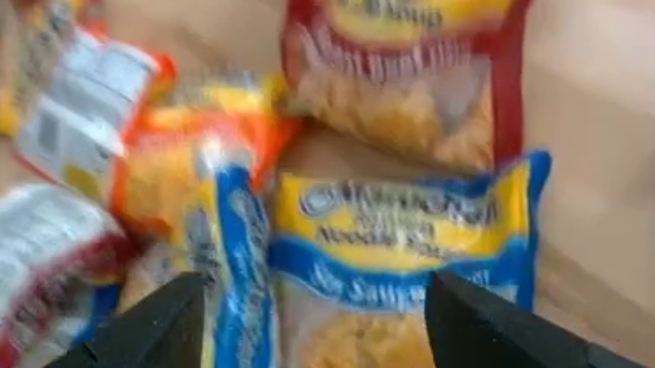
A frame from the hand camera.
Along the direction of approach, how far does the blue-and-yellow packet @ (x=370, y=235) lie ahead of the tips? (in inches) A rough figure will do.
5 inches
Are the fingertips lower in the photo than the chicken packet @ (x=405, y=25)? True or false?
True
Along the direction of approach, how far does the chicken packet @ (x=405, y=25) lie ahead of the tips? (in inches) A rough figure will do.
6 inches
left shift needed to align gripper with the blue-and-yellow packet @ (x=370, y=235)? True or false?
False
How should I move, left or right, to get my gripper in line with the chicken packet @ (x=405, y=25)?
Right
